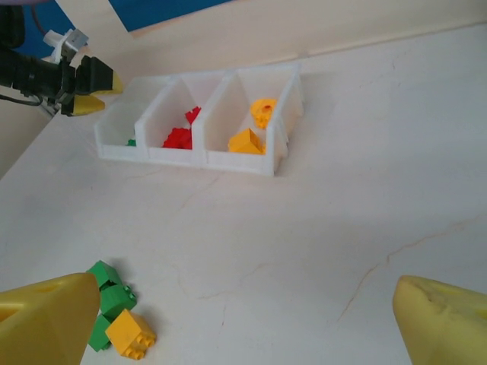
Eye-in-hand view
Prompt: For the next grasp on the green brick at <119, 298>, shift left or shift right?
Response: left

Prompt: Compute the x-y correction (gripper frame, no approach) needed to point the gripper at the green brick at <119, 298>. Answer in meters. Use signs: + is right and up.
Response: (-0.153, -0.217)

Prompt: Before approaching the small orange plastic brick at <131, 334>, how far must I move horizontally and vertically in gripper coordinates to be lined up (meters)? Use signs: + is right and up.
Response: (-0.122, -0.219)

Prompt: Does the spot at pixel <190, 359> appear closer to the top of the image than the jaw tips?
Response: no

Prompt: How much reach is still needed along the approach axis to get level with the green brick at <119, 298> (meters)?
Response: 0.190

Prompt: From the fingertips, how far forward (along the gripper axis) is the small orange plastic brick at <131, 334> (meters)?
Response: 0.142

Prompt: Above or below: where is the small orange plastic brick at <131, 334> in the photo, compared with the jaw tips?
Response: below

